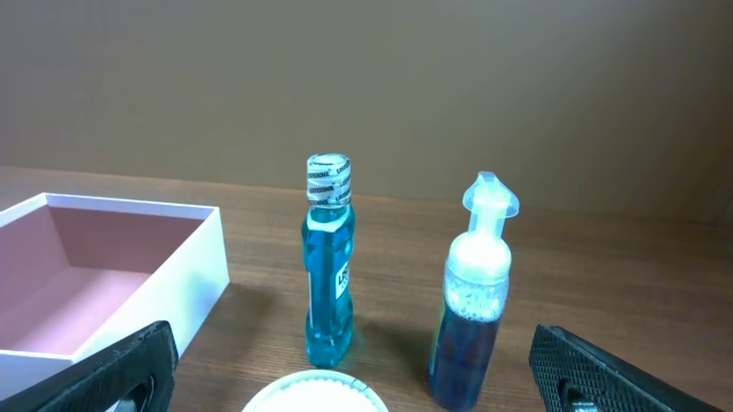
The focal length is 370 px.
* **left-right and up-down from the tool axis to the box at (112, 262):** 11 inches left, then 6 inches down
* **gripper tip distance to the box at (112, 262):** 17 inches
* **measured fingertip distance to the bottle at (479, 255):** 7 inches
